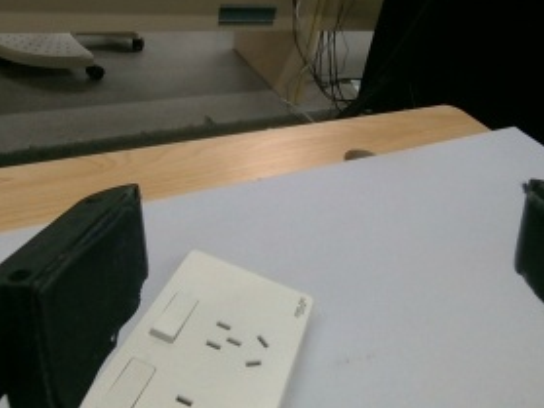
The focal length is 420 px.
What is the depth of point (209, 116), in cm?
166.1
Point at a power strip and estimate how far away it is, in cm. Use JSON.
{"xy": [205, 356], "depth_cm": 21.8}
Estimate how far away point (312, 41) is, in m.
1.680
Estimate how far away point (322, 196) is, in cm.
38.0
